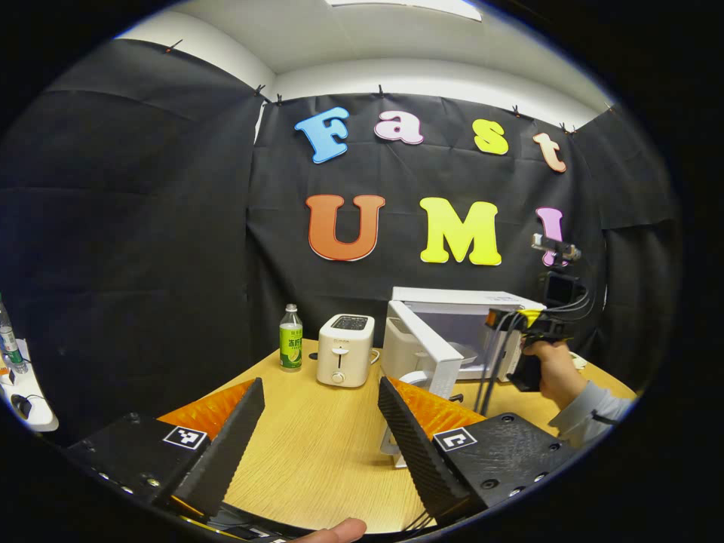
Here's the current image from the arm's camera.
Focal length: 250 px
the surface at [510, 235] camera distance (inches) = 33.8
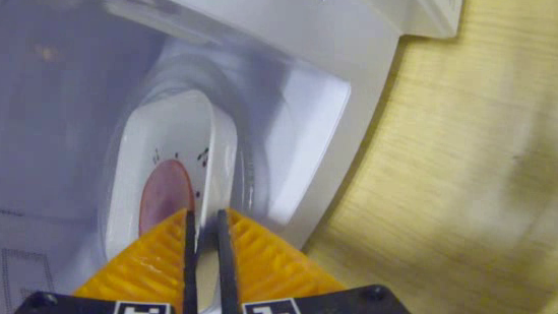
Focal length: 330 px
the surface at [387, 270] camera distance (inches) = 6.3
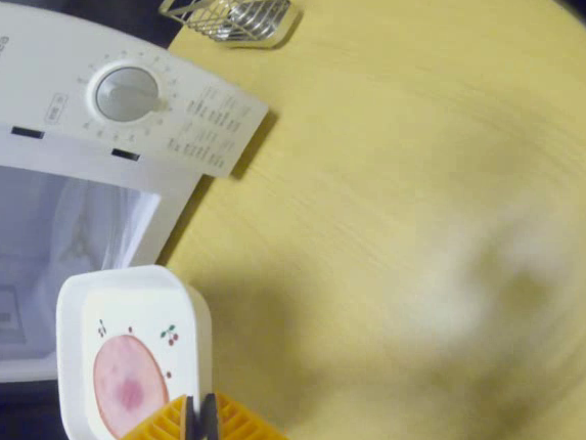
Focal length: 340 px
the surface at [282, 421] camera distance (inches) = 8.1
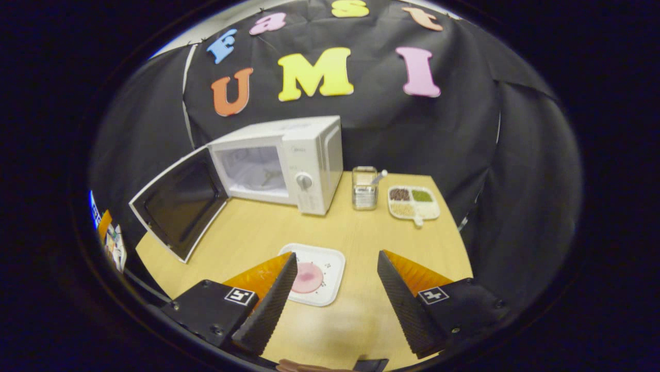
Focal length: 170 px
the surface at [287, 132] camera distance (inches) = 15.3
